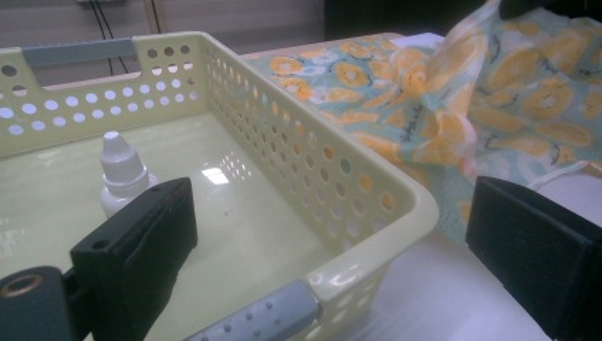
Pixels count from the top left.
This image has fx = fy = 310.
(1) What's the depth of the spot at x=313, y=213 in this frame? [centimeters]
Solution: 20.2 cm
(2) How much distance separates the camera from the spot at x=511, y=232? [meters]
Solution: 0.076 m
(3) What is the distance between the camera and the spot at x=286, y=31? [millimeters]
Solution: 1682 mm
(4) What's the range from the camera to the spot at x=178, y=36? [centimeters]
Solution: 29.0 cm
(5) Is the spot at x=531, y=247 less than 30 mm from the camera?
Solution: nope
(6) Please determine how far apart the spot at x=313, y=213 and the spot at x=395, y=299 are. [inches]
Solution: 2.8 in
